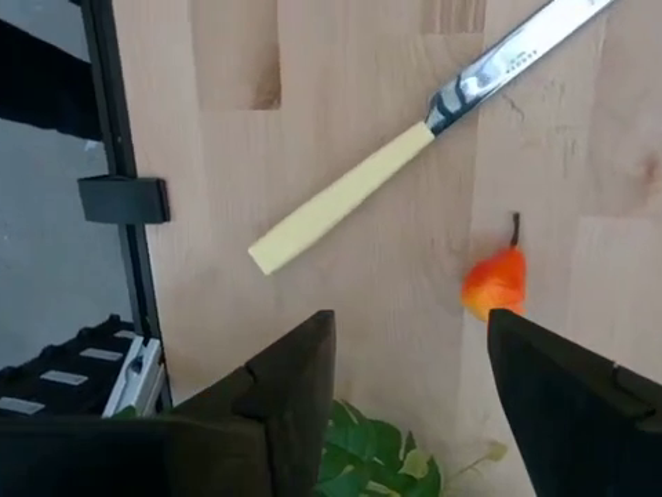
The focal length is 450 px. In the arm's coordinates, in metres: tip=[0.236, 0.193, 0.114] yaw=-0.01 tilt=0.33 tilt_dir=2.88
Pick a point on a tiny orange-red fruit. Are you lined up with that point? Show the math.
Tiny orange-red fruit: at (494, 283)
Spot straight below the gripper: (464, 227)
Error right in the image ≈ 0.016 m
Error up in the image ≈ -0.020 m
Image right, in the arm's axes = (cos(yaw), sin(yaw)) = (cos(-0.01), sin(-0.01)) = (1.000, -0.010)
Image up, in the arm's axes = (-sin(yaw), cos(yaw)) = (0.010, 1.000)
Move = error right × image right + error up × image up = 0.016 × (1.000, -0.010) + (-0.020) × (0.010, 1.000) = (0.016, -0.020) m
Target = tip + move = (0.236, 0.193) + (0.016, -0.020) = (0.252, 0.173) m
Distance to move = √(0.016² + (-0.020)²) = 0.026 m
Lined up (within 0.02 m)? 0.026 ≥ 0.02, so no
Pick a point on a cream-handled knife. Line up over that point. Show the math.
Cream-handled knife: at (408, 145)
Spot straight below the gripper: (464, 227)
Error right in the image ≈ -0.026 m
Error up in the image ≈ 0.038 m
Image right, in the arm's axes = (cos(yaw), sin(yaw)) = (cos(-0.01), sin(-0.01)) = (1.000, -0.010)
Image up, in the arm's axes = (-sin(yaw), cos(yaw)) = (0.010, 1.000)
Move = error right × image right + error up × image up = -0.026 × (1.000, -0.010) + 0.038 × (0.010, 1.000) = (-0.026, 0.038) m
Target = tip + move = (0.236, 0.193) + (-0.026, 0.038) = (0.210, 0.231) m
Distance to move = √((-0.026)² + 0.038²) = 0.046 m
Lined up before the move (within 0.02 m)? 0.046 ≥ 0.02, so no
